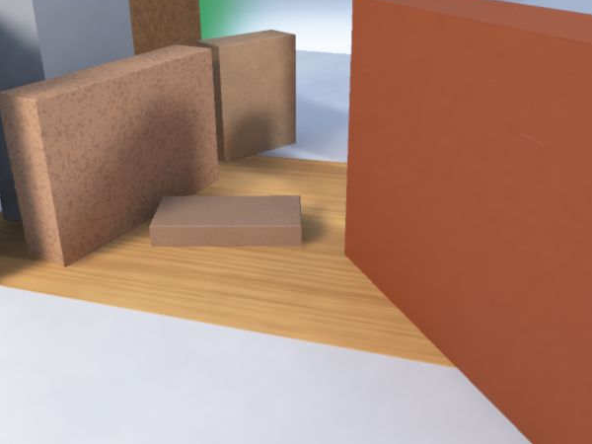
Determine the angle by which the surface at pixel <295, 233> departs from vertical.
0 degrees
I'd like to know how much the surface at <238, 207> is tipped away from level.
0 degrees
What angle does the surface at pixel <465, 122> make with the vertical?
0 degrees
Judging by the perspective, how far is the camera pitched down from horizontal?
27 degrees
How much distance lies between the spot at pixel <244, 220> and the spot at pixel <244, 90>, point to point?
19.4cm
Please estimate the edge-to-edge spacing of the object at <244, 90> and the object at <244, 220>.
12.1cm
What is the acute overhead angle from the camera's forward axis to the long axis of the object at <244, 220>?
89 degrees
